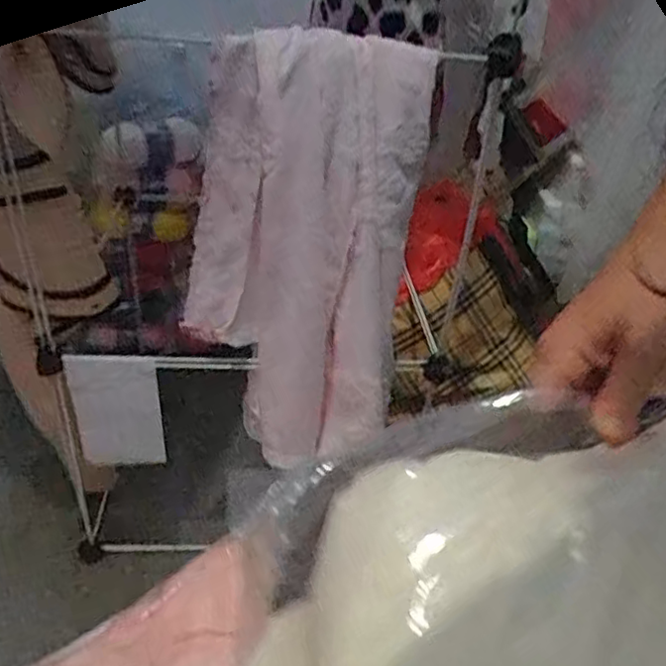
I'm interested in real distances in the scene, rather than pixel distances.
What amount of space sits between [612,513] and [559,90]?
1.033 meters

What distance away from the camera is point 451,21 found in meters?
0.684

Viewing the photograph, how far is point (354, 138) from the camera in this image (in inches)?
22.47

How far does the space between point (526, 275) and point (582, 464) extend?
0.864 meters

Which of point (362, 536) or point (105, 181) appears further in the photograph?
point (105, 181)

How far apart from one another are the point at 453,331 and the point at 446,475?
70.0cm

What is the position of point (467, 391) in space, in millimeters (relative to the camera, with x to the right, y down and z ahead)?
(204, 90, 978)

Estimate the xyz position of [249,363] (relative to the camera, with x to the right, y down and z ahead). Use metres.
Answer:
(-0.101, 0.037, 0.778)

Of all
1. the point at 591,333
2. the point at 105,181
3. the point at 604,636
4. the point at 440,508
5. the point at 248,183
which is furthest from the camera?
the point at 105,181

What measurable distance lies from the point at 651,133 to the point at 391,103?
0.829 meters

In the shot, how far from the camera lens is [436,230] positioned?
0.978m

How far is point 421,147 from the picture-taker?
23.68 inches

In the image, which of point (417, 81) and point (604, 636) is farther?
point (417, 81)

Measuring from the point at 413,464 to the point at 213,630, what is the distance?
1.948 feet

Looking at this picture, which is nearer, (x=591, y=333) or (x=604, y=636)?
(x=604, y=636)

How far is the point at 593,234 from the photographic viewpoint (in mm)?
1286

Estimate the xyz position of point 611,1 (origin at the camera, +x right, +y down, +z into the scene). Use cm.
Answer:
(45.2, -53.8, 104.4)

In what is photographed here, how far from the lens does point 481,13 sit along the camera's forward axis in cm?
70.2

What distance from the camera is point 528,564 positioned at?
0.237 metres

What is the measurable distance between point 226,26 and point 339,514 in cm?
43.8

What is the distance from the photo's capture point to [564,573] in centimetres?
23.2

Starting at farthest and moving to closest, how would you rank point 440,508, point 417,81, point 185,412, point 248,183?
point 185,412 > point 248,183 > point 417,81 > point 440,508

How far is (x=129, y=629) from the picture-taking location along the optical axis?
2.512 feet
